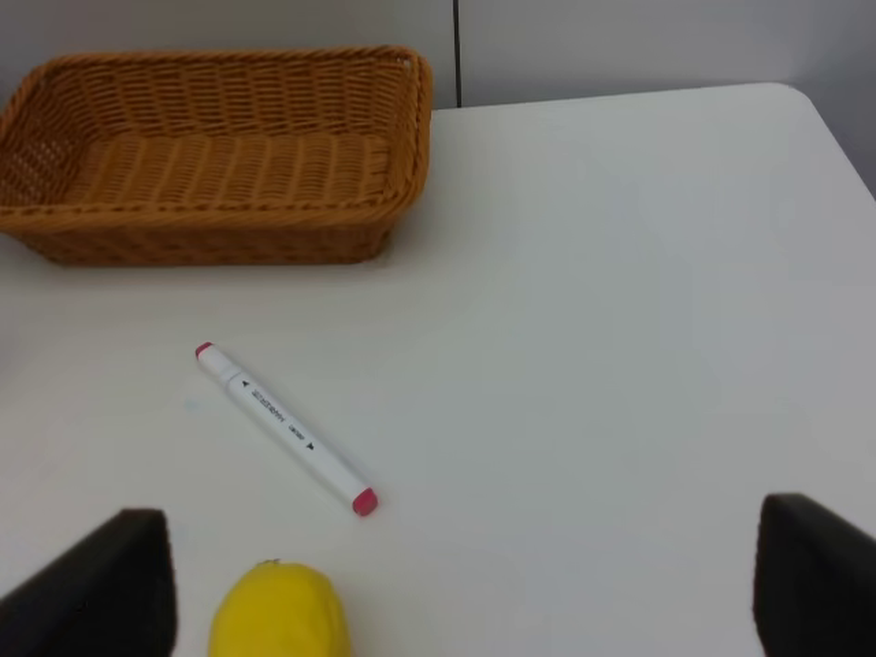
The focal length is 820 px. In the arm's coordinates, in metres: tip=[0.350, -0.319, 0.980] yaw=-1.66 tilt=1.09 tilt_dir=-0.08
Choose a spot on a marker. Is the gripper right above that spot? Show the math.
Marker: at (285, 427)
Going straight down, the gripper lands: below the image
Offset right in the image ≈ -0.091 m
Offset up in the image ≈ 0.190 m
Image right, in the arm's axes = (cos(yaw), sin(yaw)) = (cos(-1.66), sin(-1.66)) = (-0.089, -0.996)
Image up, in the arm's axes = (-sin(yaw), cos(yaw)) = (0.996, -0.089)
Move = offset right × image right + offset up × image up = -0.091 × (-0.089, -0.996) + 0.190 × (0.996, -0.089) = (0.197, 0.074) m
Goal = tip + move = (0.350, -0.319) + (0.197, 0.074) = (0.547, -0.245) m
Length of the move = √(0.197² + 0.074²) = 0.210 m
Lined up (within 0.02 m)? 0.210 ≥ 0.02, so no
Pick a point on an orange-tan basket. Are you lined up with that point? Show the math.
Orange-tan basket: at (218, 233)
Going straight down, the gripper lands: below the image
Offset right in the image ≈ -0.141 m
Offset up in the image ≈ 0.316 m
Image right, in the arm's axes = (cos(yaw), sin(yaw)) = (cos(-1.66), sin(-1.66)) = (-0.089, -0.996)
Image up, in the arm's axes = (-sin(yaw), cos(yaw)) = (0.996, -0.089)
Move = offset right × image right + offset up × image up = -0.141 × (-0.089, -0.996) + 0.316 × (0.996, -0.089) = (0.327, 0.112) m
Goal = tip + move = (0.350, -0.319) + (0.327, 0.112) = (0.677, -0.207) m
Length of the move = √(0.327² + 0.112²) = 0.346 m
Lined up (within 0.02 m)? 0.346 ≥ 0.02, so no
